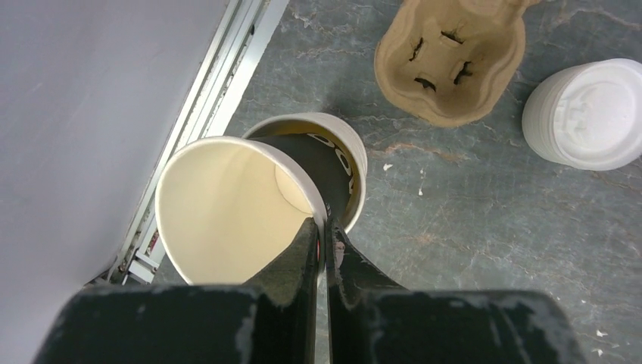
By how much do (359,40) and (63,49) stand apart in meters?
0.258

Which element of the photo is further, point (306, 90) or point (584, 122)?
point (306, 90)

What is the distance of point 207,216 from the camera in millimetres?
182

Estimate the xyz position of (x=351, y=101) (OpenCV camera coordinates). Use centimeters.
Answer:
(2.8, -8.9, 36.0)

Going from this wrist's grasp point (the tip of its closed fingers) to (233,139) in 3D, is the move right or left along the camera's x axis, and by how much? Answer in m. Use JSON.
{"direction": "left", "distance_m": 0.036}

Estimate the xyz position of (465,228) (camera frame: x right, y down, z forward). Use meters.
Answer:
(0.159, 0.052, 0.372)

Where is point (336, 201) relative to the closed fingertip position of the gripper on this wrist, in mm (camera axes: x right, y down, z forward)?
(7, -9, 18)

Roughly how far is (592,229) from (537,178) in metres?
0.083

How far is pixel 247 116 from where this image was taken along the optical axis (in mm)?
382

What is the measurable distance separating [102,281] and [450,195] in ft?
1.687

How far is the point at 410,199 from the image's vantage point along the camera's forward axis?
374mm

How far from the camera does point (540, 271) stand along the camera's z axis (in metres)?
0.370

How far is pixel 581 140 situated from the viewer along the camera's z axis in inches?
10.96

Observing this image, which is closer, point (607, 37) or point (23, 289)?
point (607, 37)

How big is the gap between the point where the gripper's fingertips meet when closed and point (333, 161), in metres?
0.045

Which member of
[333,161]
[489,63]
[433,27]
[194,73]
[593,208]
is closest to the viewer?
[333,161]

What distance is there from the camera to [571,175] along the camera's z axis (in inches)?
13.45

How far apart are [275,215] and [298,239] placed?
107mm

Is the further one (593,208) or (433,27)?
(593,208)

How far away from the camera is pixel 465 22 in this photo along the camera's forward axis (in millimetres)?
272

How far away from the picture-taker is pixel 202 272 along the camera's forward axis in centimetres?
17.0

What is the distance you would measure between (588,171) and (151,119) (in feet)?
1.614

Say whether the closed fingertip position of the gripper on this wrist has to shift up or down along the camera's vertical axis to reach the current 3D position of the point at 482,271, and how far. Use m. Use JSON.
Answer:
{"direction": "down", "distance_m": 0.084}

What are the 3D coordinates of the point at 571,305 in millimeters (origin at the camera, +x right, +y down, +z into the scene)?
(282, 141, 374)

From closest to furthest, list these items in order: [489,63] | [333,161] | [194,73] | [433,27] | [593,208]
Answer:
[333,161] → [489,63] → [433,27] → [593,208] → [194,73]

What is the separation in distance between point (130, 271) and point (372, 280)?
0.517 m

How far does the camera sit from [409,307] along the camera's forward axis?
1.27 inches
